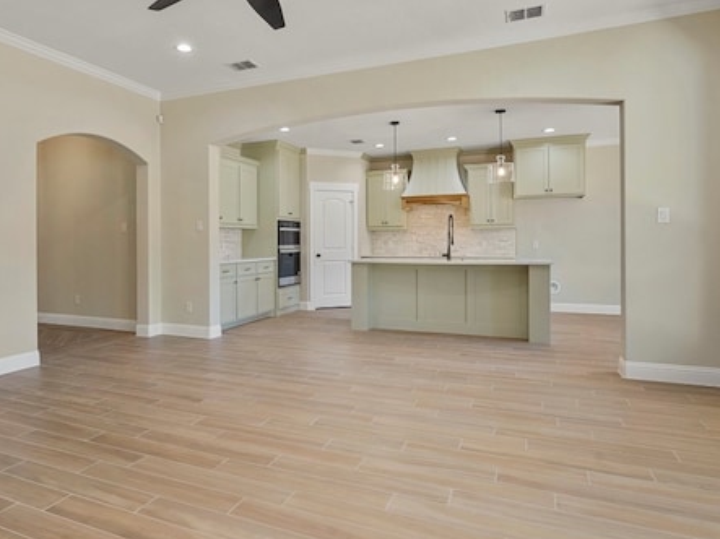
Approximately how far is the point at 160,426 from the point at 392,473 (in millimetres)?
1460

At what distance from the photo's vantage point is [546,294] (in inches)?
211

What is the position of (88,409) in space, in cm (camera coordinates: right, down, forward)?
(-185, 95, 299)

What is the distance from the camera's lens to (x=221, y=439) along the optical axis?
2.64 m

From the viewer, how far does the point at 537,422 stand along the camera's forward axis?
121 inches

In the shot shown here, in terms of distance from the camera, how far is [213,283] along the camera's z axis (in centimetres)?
537

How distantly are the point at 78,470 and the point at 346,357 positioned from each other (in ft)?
8.86

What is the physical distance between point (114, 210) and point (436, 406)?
4.78 metres

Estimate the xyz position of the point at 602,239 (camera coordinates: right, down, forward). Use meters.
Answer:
(3.86, -0.52, 7.93)

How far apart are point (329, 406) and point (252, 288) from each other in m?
3.64

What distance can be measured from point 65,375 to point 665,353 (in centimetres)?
498

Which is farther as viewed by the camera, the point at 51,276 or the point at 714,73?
the point at 51,276

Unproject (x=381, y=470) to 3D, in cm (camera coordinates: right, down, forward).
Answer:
(9, 98, 237)

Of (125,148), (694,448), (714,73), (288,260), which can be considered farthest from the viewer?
(288,260)

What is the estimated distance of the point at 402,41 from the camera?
412 cm

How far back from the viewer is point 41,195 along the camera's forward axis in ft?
19.6

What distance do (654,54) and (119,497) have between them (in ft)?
15.7

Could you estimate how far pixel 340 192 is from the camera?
846cm

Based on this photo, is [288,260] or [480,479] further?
[288,260]

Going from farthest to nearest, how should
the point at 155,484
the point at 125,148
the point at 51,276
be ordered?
1. the point at 51,276
2. the point at 125,148
3. the point at 155,484

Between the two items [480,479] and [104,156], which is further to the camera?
[104,156]

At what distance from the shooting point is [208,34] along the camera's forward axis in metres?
3.77

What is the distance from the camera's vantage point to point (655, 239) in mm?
4008
